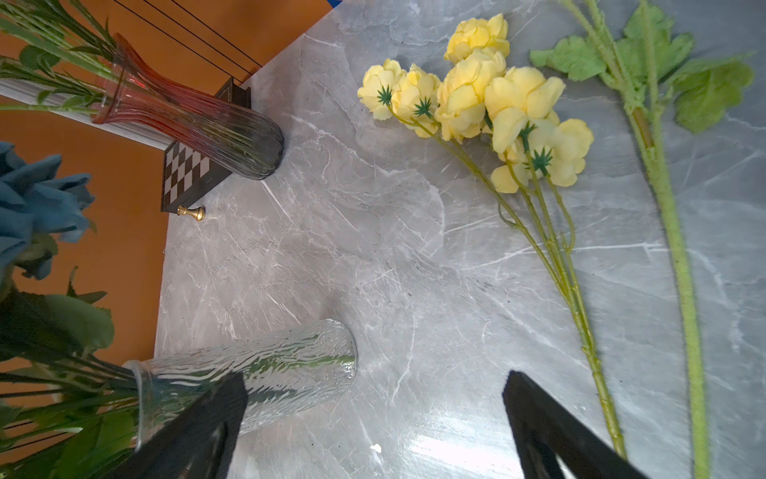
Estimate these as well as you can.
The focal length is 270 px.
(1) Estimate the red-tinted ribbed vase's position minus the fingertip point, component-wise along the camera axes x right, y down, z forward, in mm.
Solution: (-209, -188, 308)
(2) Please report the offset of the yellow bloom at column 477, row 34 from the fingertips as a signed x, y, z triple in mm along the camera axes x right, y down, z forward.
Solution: (94, -221, 151)
